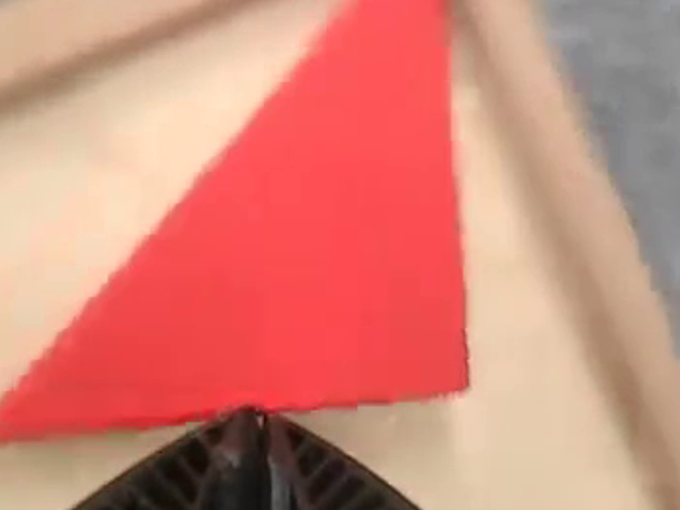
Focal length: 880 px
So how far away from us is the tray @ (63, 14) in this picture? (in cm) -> ~12.3 cm
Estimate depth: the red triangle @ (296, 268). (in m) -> ~0.131 m
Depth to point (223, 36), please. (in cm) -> ~13.3 cm
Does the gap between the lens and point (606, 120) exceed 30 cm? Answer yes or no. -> no
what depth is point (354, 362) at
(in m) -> ~0.133 m
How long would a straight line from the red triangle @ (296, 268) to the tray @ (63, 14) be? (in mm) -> ~48 mm
